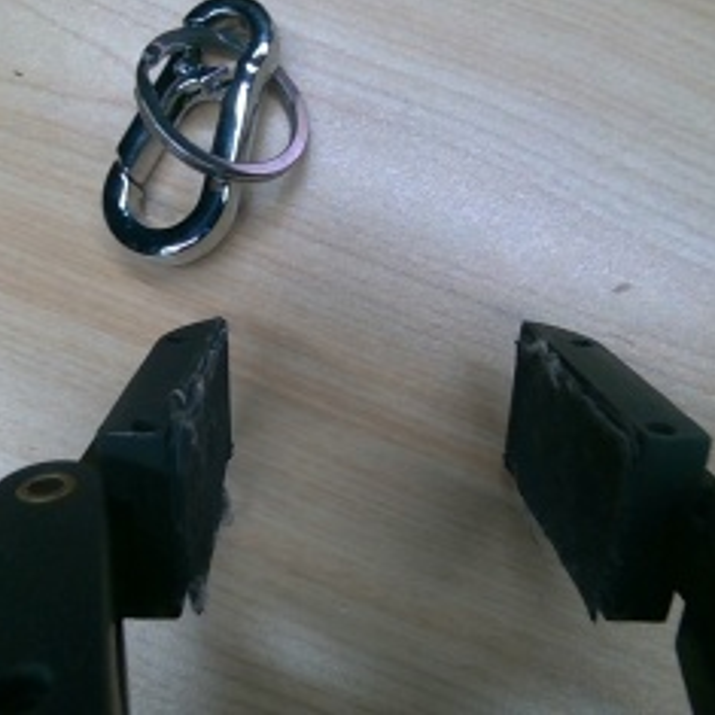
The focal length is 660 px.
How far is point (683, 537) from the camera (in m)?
0.069
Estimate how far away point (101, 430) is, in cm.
6.8
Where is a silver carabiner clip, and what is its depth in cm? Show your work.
Location: (226, 28)
Edge pixels: (108, 221), (274, 48)
Apparent size = sqrt((274 - 108)^2 + (221 - 48)^2) = 240 px
Physical size: about 4.0 cm
Distance from the camera = focal length * physical size / apparent size = 660 * 4.0 / 240 = 11.0 cm
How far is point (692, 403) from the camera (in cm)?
11.1
